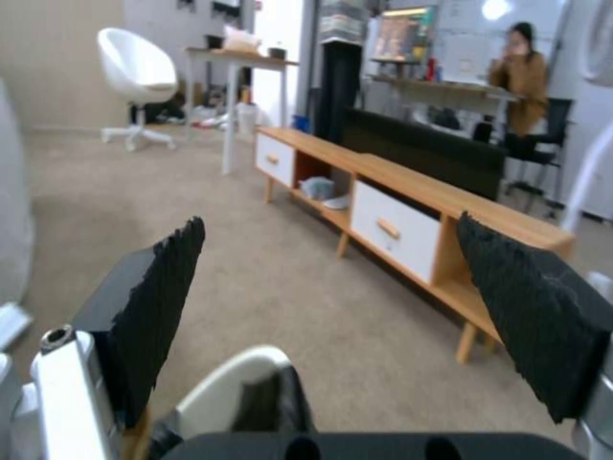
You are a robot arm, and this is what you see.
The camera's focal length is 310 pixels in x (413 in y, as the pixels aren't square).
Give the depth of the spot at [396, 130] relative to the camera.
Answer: approximately 1.67 meters
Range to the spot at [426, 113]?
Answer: approximately 3.56 meters
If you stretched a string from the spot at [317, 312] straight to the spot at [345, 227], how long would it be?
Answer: approximately 0.42 meters
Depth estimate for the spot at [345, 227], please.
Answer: approximately 1.55 meters
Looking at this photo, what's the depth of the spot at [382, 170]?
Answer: approximately 1.49 meters
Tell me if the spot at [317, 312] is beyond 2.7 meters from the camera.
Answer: no
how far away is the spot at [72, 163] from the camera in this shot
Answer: approximately 2.32 meters
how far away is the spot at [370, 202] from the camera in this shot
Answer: approximately 1.43 meters
